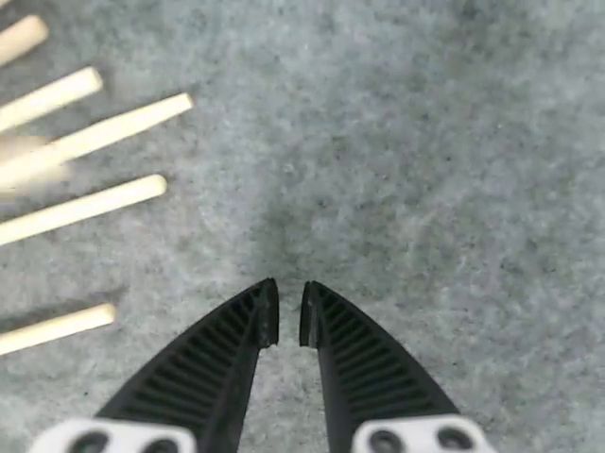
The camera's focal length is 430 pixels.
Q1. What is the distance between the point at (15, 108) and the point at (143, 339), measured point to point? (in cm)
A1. Approx. 7.4 cm.

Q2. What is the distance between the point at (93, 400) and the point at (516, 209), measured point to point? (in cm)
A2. Approx. 14.1 cm.

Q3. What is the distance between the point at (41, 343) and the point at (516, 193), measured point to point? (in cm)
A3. Approx. 14.7 cm.

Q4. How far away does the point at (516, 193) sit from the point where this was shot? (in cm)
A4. Approx. 11.9 cm.

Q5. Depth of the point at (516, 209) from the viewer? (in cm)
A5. Approx. 12.0 cm.

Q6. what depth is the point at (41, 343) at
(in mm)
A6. Approx. 132 mm.

